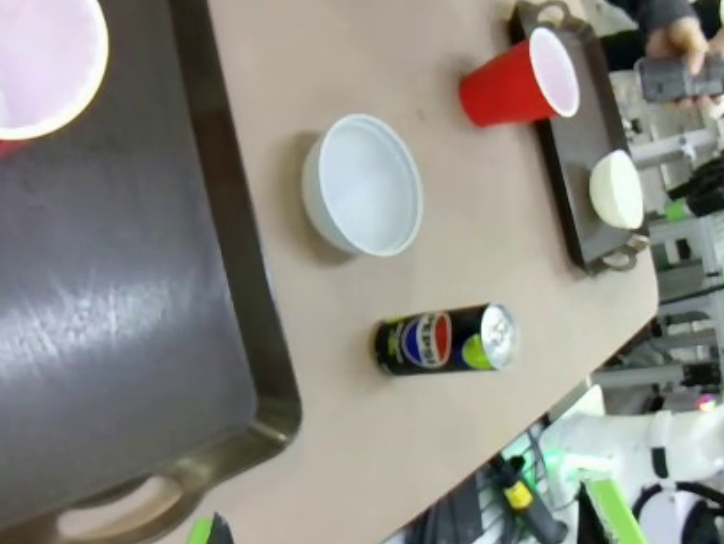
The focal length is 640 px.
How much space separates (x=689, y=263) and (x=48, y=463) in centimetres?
244.0

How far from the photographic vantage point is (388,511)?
20.29 inches

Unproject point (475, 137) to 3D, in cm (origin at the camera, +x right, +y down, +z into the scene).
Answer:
(12.7, -15.1, 70.5)

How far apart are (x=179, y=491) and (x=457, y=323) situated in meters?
0.23

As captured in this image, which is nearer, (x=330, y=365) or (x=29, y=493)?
(x=29, y=493)

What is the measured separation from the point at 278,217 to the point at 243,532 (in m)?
0.23

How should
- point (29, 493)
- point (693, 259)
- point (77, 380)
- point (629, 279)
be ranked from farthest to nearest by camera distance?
point (693, 259) → point (629, 279) → point (77, 380) → point (29, 493)

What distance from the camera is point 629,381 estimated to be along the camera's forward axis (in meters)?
2.49

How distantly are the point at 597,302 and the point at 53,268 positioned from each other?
2.420 ft

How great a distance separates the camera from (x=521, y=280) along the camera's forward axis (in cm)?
72.3

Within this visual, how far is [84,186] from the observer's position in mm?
369

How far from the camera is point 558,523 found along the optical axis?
89.9 cm

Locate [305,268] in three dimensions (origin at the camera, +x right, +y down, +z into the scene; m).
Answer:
(-0.044, -0.003, 0.497)

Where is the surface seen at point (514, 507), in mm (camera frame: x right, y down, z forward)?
(215, 335, 856)

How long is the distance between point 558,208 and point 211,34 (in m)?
0.55

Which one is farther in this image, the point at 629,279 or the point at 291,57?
the point at 629,279

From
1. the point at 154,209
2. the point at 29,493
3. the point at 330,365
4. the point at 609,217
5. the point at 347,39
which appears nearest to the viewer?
the point at 29,493

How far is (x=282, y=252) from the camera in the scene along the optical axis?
48.2 centimetres

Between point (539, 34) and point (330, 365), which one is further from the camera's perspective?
point (539, 34)

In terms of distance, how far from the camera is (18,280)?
331 mm

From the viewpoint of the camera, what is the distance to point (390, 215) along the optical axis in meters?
0.54

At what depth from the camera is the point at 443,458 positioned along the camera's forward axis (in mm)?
578

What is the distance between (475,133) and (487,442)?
1.109ft
